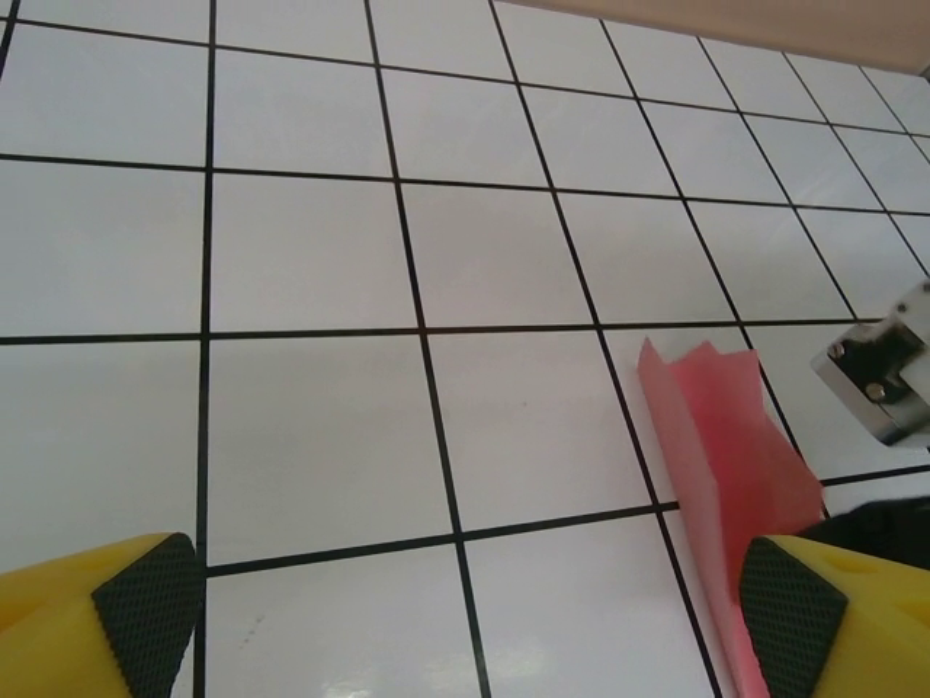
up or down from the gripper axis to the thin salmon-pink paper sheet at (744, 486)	down
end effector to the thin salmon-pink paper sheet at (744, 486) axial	15.4 cm
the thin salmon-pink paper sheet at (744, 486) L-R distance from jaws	13.6 cm right
